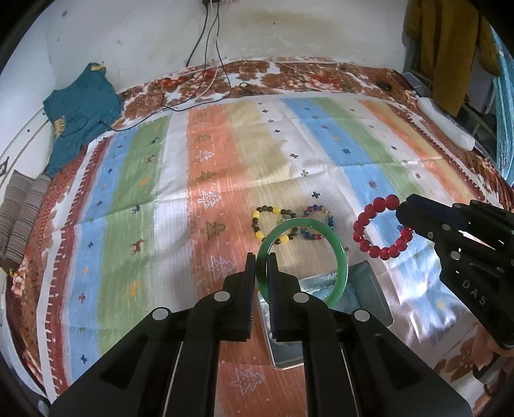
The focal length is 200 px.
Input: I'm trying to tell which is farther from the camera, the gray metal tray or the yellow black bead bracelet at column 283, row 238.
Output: The more distant is the yellow black bead bracelet.
